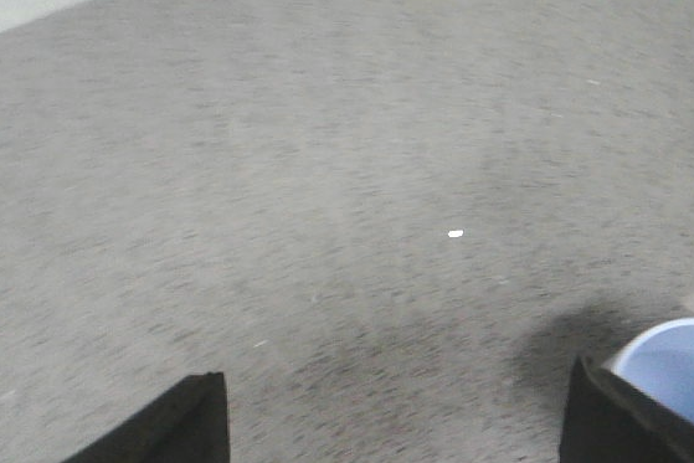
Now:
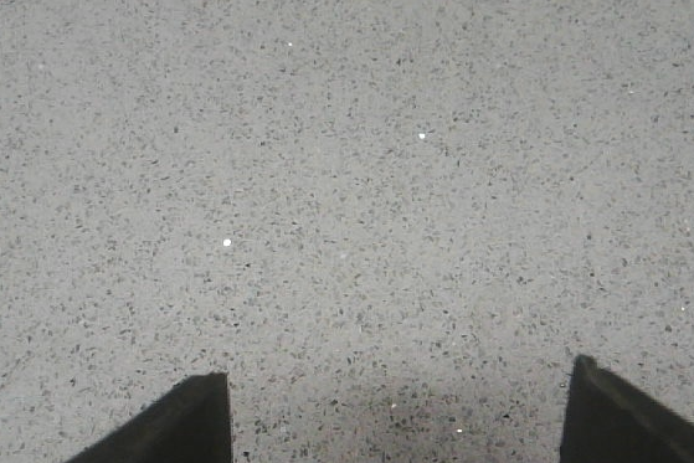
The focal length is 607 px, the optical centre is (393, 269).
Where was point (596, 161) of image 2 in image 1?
out of view
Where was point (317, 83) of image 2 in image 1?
out of view
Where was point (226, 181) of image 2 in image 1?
out of view
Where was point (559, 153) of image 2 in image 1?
out of view
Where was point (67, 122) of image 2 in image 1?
out of view
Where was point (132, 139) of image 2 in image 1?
out of view
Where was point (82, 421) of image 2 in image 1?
out of view
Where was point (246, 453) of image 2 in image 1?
out of view
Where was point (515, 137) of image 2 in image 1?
out of view
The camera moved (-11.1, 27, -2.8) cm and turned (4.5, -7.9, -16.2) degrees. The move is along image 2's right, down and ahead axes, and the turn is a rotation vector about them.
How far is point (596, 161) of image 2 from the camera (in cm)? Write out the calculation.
Same point in image 1: out of view, so can't triangulate
Estimated depth ≈ 31.1 cm
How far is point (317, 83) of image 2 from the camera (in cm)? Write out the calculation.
Same point in image 1: out of view, so can't triangulate
Estimated depth ≈ 33.8 cm
